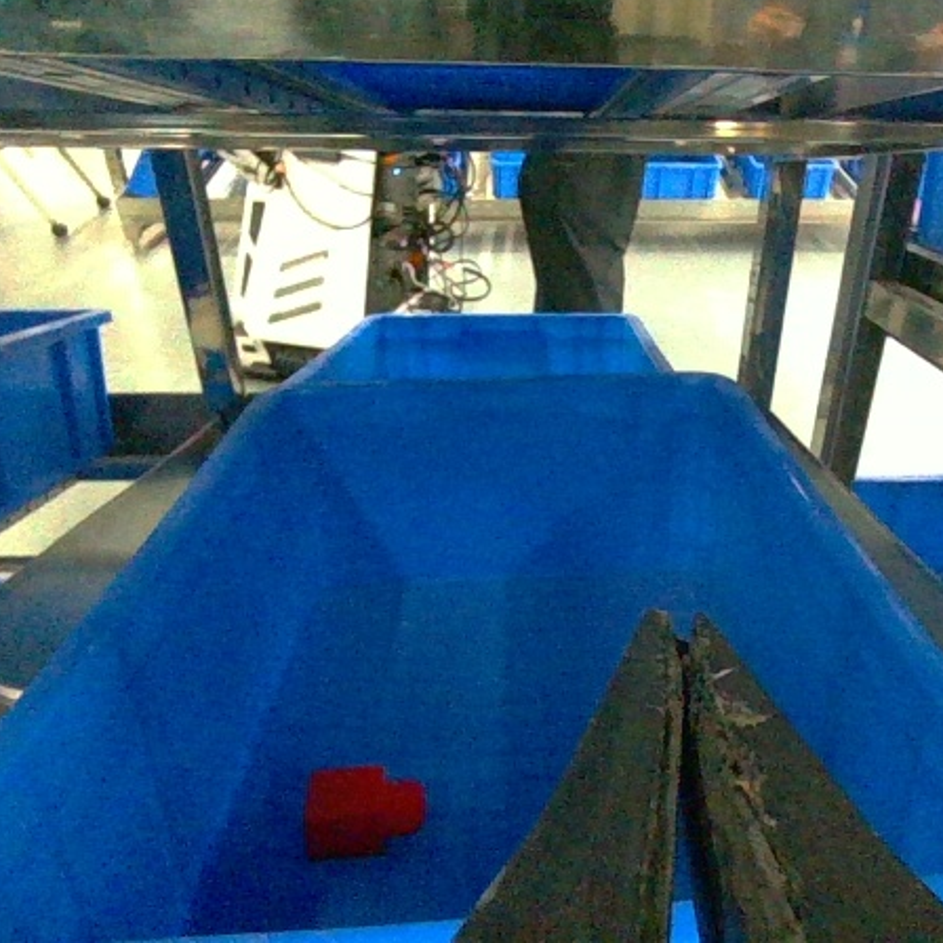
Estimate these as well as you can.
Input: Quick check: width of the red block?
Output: It measures about 5.8 centimeters.
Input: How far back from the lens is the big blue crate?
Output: I'd say 30.2 centimeters.
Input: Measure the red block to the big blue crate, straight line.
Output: 25.3 centimeters
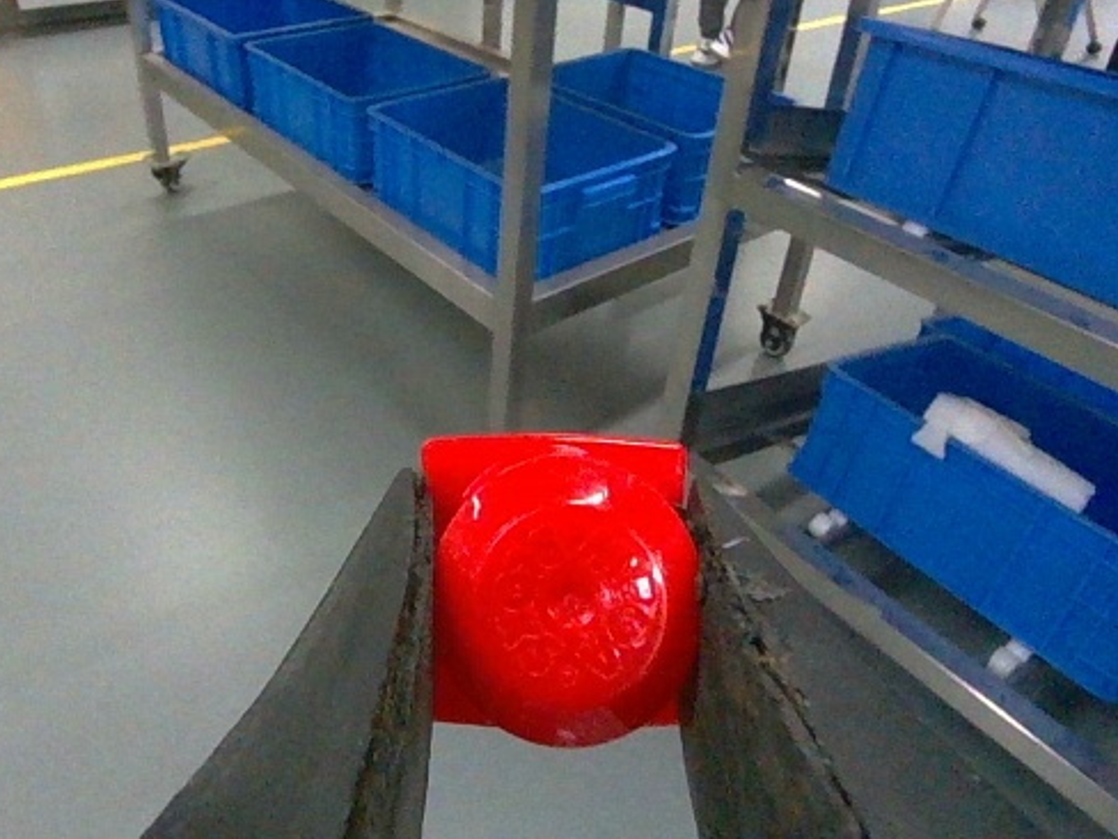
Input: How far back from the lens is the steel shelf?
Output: I'd say 96.4 centimeters.
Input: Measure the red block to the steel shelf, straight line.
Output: 96.0 centimeters
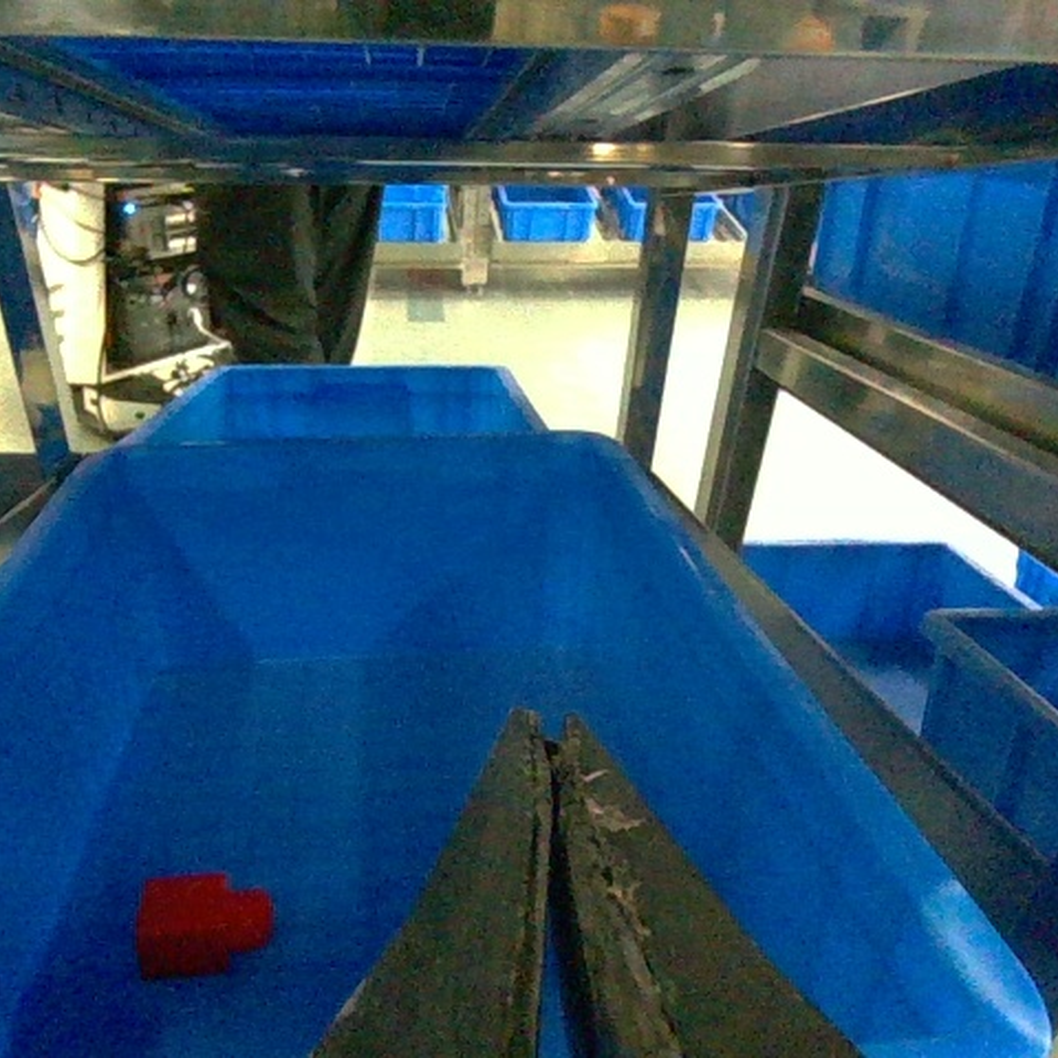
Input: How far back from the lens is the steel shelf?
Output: I'd say 96.1 centimeters.
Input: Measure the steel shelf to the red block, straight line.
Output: 79.5 centimeters
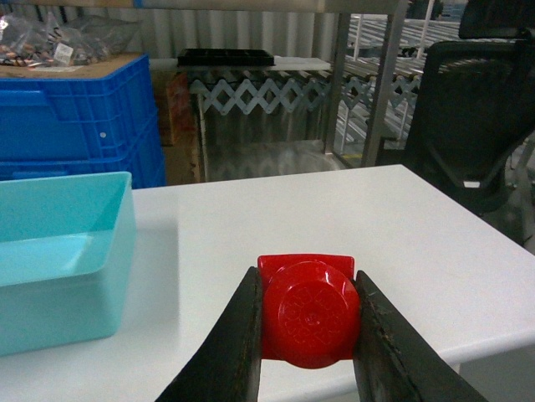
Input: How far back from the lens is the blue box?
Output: I'd say 50.5 centimeters.
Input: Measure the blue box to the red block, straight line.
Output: 53.6 centimeters
